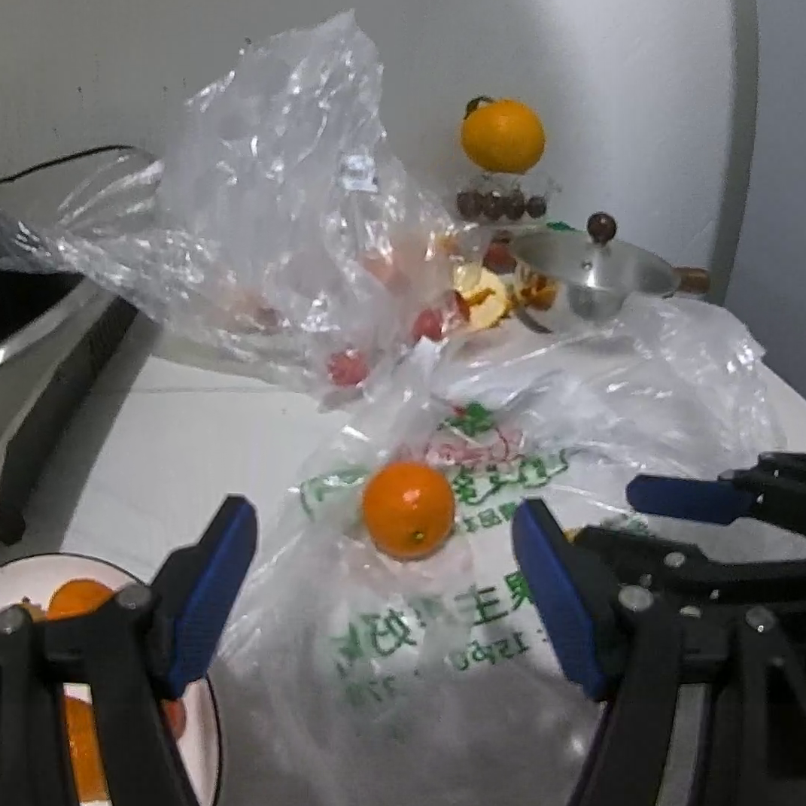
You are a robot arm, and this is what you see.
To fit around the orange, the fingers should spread 4.4 centimeters.
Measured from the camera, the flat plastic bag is 18.4 centimeters away.
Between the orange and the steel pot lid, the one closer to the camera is the orange.
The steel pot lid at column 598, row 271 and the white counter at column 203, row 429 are 35.8 centimeters apart.
